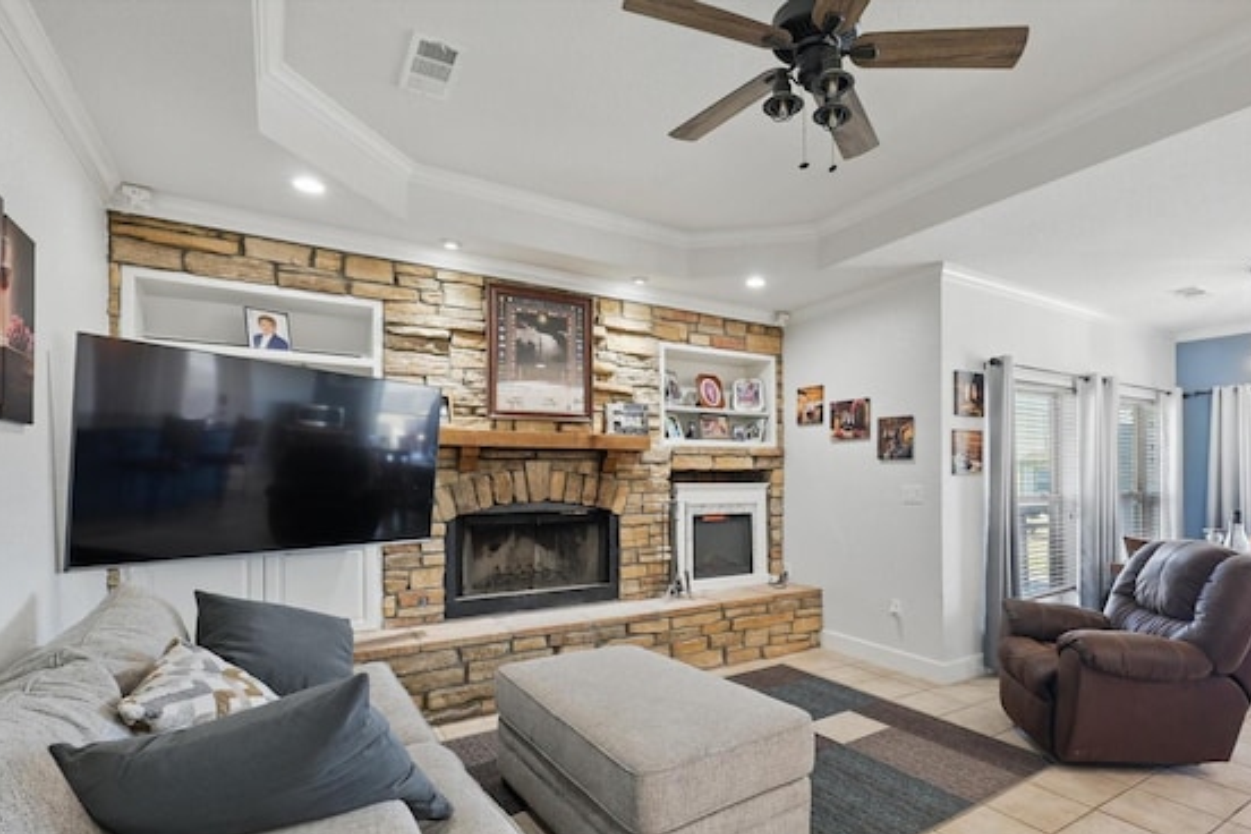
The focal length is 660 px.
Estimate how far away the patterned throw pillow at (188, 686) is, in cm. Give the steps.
Edges: (124, 724), (263, 682)
Physical span ≈ 34.2 cm
Apparent span = √((263 − 124)² + (724 − 682)²) = 145 px
Distance = focal length × physical span ÷ apparent span = 660 × 34.2 ÷ 145 = 155.7 cm
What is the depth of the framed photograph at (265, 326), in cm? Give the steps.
Edges: (246, 329), (289, 329)
Physical span ≈ 22.3 cm
Apparent span = 289 − 246 = 43 px
Distance = focal length × physical span ÷ apparent span = 660 × 22.3 ÷ 43 = 342.3 cm
